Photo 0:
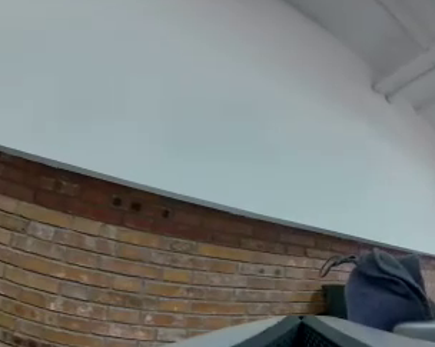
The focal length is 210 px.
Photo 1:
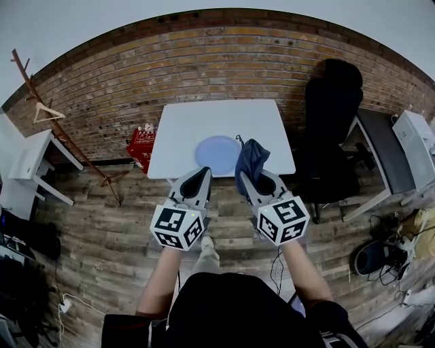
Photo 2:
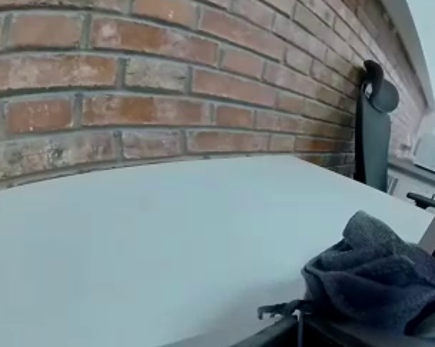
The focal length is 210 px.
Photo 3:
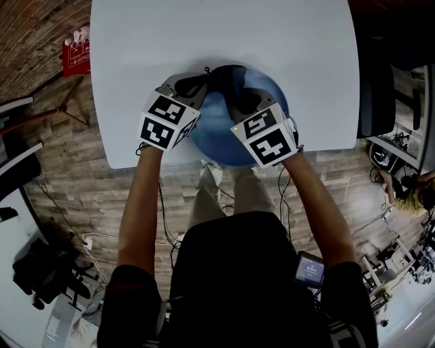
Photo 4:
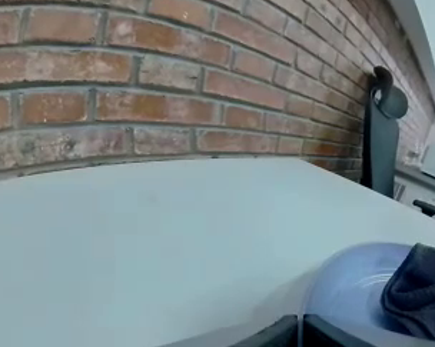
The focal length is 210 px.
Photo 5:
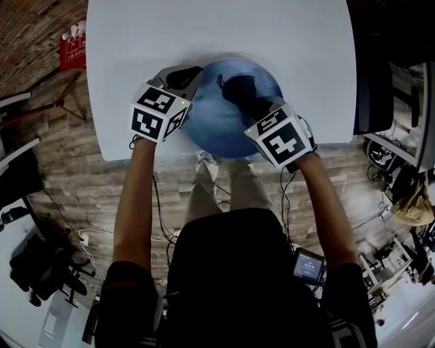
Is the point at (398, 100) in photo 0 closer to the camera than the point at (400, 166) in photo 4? no
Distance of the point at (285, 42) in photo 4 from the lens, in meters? 0.490
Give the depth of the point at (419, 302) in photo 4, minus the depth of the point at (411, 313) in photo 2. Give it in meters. 0.026
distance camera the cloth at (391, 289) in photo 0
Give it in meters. 0.103
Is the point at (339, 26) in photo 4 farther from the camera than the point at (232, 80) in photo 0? no
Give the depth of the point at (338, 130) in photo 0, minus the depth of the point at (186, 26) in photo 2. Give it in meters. 0.783
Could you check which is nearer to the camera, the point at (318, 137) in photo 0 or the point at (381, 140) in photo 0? point at (318, 137) in photo 0
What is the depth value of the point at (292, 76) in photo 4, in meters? 0.541
